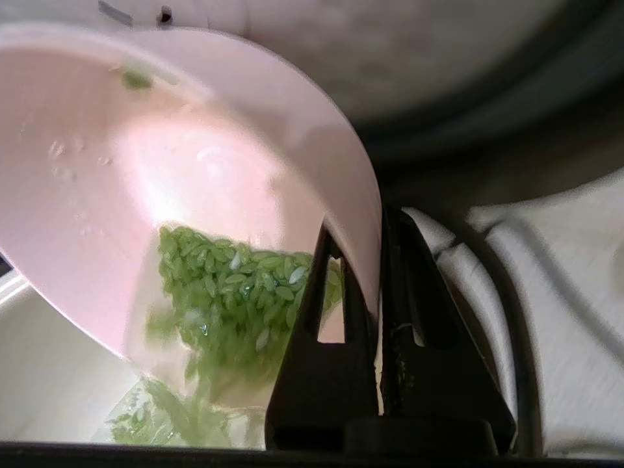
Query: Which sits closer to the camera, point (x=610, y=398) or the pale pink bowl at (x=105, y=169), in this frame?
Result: The pale pink bowl at (x=105, y=169).
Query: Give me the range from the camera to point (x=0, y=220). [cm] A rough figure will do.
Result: 15 cm.
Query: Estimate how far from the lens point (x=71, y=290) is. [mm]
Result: 172 mm.
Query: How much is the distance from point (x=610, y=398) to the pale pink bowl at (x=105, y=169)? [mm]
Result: 365 mm.
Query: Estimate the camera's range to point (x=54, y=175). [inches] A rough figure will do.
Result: 6 in.
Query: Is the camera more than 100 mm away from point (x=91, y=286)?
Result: Yes.
